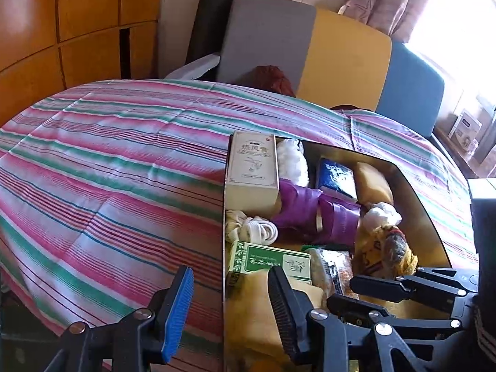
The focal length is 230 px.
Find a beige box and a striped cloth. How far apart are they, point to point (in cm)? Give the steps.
Beige box: at (252, 187), depth ≈ 21.6 cm
Striped cloth: at (99, 187), depth ≈ 26.4 cm
Gap across the image ≈ 19.6 cm
Depth gap = 26.4 − 21.6 = 4.8 cm
Total distance = √(gap across the image² + depth gap²) = √(19.6² + 4.8²) = 20.2 cm
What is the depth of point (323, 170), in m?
0.277
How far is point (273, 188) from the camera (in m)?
0.214
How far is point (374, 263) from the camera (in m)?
0.201
